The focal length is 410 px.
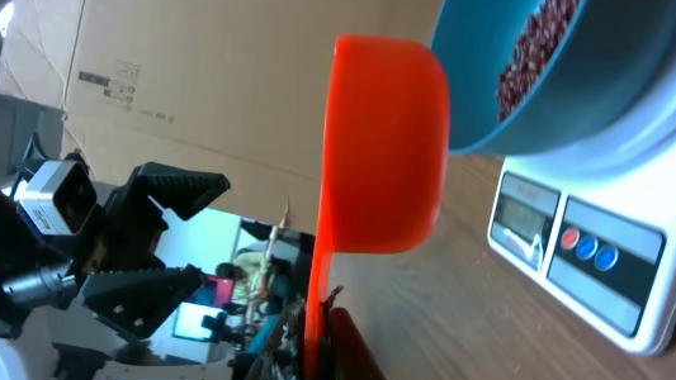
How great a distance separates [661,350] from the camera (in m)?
0.203

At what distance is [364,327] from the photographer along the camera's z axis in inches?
24.44

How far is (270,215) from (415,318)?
0.693m

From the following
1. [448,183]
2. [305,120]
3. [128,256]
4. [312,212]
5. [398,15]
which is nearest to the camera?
[128,256]

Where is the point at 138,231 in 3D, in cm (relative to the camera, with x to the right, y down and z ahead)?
(-17.6, 3.6, 36.0)

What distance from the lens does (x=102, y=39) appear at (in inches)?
36.20

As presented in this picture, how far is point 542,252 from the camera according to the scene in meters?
0.271

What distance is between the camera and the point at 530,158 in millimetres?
296

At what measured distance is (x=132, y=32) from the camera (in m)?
0.919

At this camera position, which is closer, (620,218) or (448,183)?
(620,218)

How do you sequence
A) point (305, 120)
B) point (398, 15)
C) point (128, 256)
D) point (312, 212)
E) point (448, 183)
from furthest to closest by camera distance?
point (312, 212) → point (305, 120) → point (398, 15) → point (448, 183) → point (128, 256)

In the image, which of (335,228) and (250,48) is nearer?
(335,228)

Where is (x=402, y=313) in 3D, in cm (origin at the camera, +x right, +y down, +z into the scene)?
(7.7, 14.8, 50.1)

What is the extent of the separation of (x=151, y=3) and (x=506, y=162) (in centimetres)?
89.0

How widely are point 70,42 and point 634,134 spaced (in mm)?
1090

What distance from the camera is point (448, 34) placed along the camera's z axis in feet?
1.006

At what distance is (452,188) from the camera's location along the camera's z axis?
0.452 m

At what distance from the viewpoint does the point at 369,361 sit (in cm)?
6.8

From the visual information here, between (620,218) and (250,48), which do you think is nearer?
(620,218)

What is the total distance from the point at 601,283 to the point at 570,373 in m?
0.066

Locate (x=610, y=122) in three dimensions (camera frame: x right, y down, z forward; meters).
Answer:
(0.135, -0.034, 0.205)

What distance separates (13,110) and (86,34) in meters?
2.643

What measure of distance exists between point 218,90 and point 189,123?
112 millimetres
